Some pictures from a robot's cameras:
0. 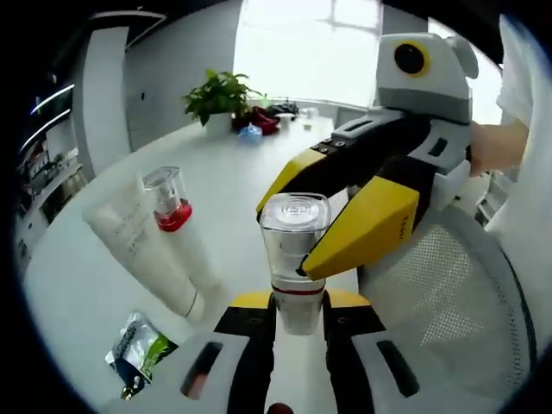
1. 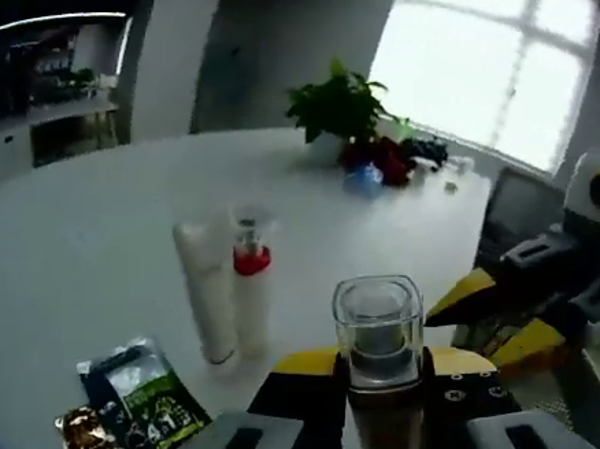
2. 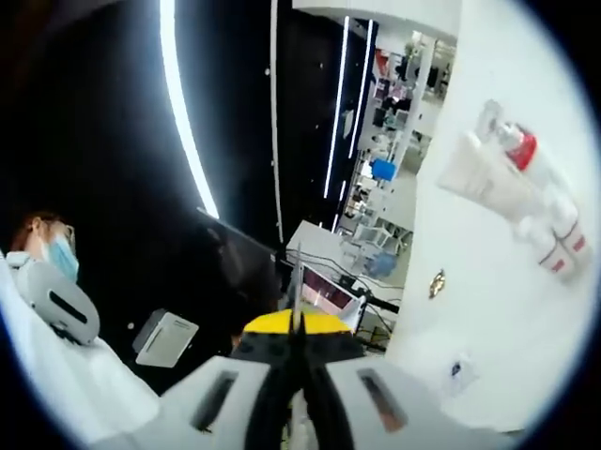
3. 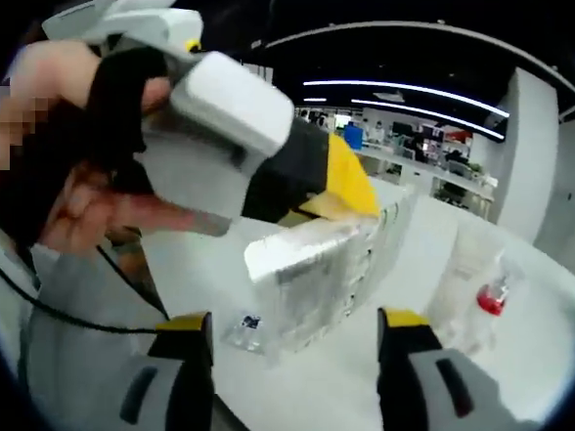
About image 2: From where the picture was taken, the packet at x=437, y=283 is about 377 millimetres away.
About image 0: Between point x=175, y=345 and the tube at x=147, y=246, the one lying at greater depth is point x=175, y=345.
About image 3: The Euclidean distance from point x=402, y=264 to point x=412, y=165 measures 2237 millimetres.
